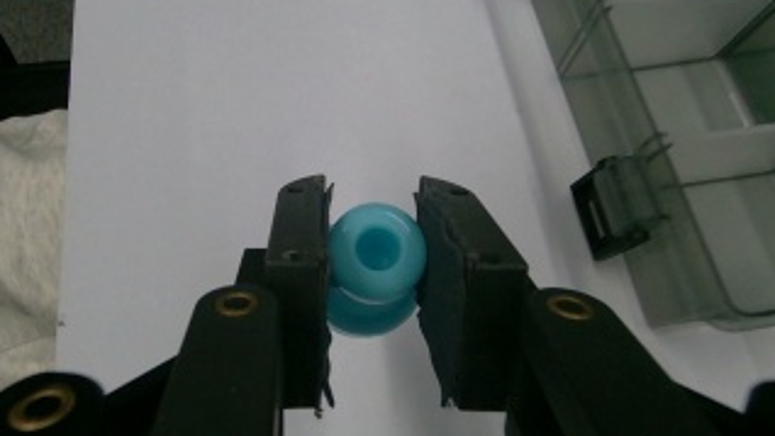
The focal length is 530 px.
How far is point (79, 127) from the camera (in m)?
0.205
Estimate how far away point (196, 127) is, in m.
0.204
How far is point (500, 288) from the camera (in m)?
0.071
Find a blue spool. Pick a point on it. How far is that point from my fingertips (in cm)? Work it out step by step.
Where the fingertips would meet: pixel (360, 210), depth ≈ 11.2 cm
Blue spool: pixel (371, 264), depth ≈ 9.1 cm
Forward = object depth - fingertip depth = 9.1 - 11.2 = -2.1 cm
Right of the fingertips ≈ 0.0 cm
Down from the fingertips ≈ 0.8 cm
Total distance = √(forward² + right² + down²) = √((-2.1)² + 0.0² + 0.8²) = 2.2 cm
